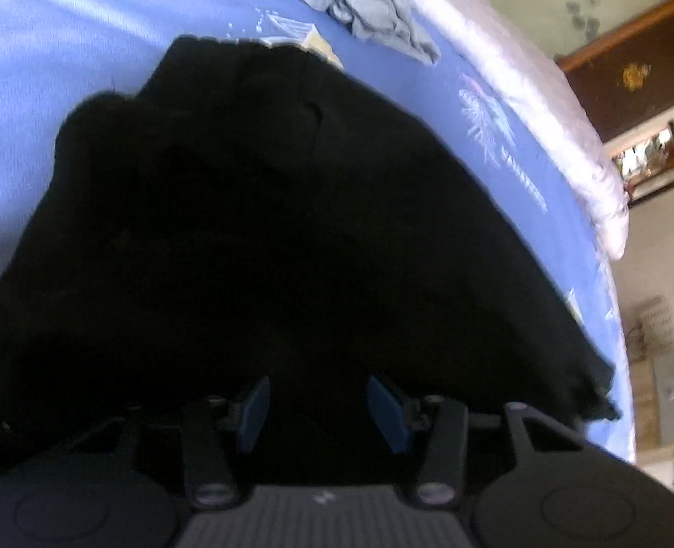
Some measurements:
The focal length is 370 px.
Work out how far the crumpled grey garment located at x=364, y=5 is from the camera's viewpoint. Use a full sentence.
The camera is separated from the crumpled grey garment located at x=364, y=5 by 0.341 meters.
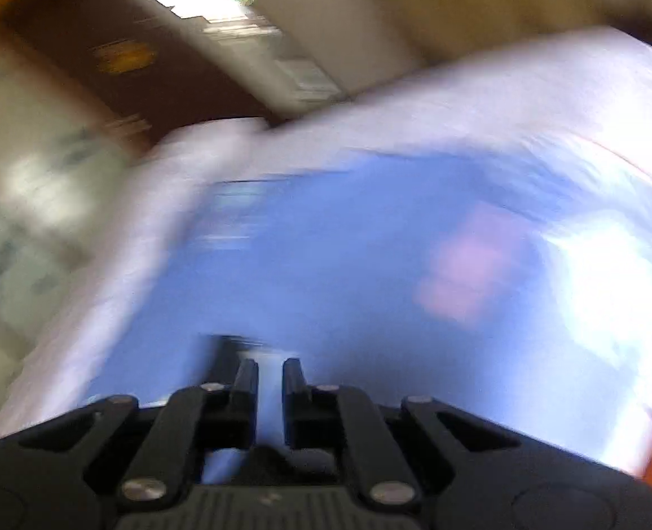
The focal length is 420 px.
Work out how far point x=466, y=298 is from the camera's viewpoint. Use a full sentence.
The camera is separated from point x=466, y=298 by 0.249 meters.
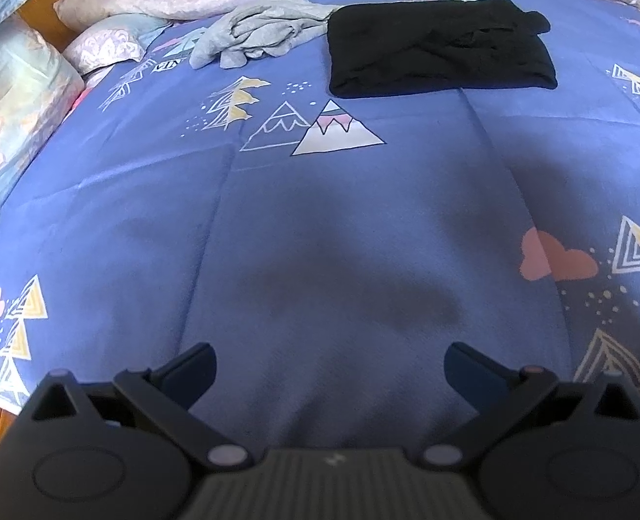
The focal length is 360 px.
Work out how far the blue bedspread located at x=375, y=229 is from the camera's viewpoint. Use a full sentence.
The camera is separated from the blue bedspread located at x=375, y=229 by 0.278 meters.
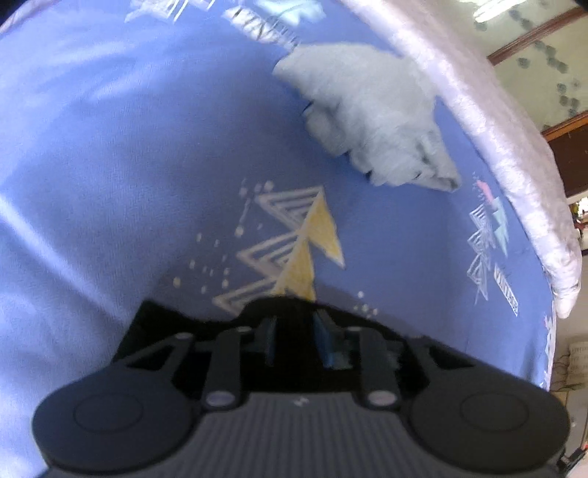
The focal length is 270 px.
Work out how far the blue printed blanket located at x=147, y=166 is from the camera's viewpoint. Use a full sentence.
The camera is separated from the blue printed blanket located at x=147, y=166 by 0.150 meters.
